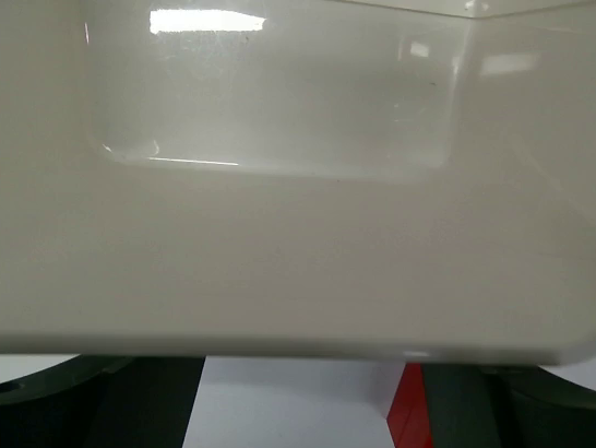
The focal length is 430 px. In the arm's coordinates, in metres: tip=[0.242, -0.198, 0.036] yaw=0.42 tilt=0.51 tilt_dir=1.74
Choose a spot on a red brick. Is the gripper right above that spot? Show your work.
Red brick: at (409, 415)
Where the gripper would land: (300, 283)
Gap right in the image ≈ 0.044 m
Gap up in the image ≈ -0.056 m
Image right, in the arm's axes = (cos(yaw), sin(yaw)) = (cos(0.42), sin(0.42)) = (0.913, 0.408)
Image up, in the arm's axes = (-sin(yaw), cos(yaw)) = (-0.408, 0.913)
Move = gap right * image right + gap up * image up = 0.044 * (0.913, 0.408) + (-0.056) * (-0.408, 0.913) = (0.063, -0.033) m
Goal = tip + move = (0.242, -0.198) + (0.063, -0.033) = (0.305, -0.231) m
Distance to move = sqrt(0.063^2 + (-0.033)^2) = 0.071 m
Lined up (within 0.02 m)? 0.071 >= 0.02, so no
